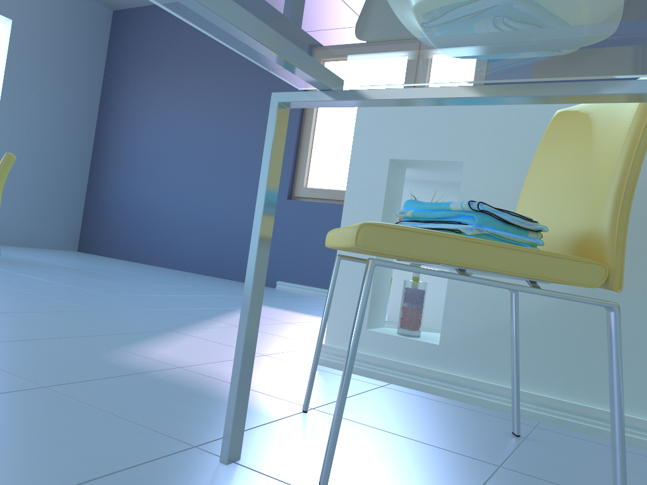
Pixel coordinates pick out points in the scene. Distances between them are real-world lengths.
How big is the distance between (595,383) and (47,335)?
1.40 metres

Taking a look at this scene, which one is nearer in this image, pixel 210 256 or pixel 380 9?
pixel 380 9

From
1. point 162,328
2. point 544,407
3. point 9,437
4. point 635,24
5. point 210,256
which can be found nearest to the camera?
point 635,24

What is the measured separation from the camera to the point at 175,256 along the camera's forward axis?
5.01 meters

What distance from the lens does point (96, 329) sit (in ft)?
5.60

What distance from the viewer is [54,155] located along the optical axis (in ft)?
17.7

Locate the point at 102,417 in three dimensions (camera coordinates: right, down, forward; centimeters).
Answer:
(-37, 30, 95)

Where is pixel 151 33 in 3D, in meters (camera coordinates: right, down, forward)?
(-1.67, -2.03, 5.43)

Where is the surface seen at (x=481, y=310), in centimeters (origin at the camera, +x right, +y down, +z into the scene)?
(40, 17, 144)

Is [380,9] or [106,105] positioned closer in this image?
[380,9]

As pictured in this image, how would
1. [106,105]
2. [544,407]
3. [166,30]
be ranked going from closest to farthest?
[544,407]
[166,30]
[106,105]

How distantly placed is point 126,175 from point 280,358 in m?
4.29

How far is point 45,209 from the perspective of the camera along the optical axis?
5365 mm

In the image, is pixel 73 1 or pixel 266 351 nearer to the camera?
pixel 266 351

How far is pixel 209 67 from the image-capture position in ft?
16.4

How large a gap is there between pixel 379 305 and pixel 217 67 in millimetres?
3890

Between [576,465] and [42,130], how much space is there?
17.8 feet

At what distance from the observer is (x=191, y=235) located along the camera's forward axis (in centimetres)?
494

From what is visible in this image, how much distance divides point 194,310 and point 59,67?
3973 mm

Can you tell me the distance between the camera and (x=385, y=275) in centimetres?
167

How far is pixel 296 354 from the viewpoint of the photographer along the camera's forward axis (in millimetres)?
1762

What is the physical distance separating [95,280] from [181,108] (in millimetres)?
2467

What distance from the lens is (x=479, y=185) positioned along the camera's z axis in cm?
146
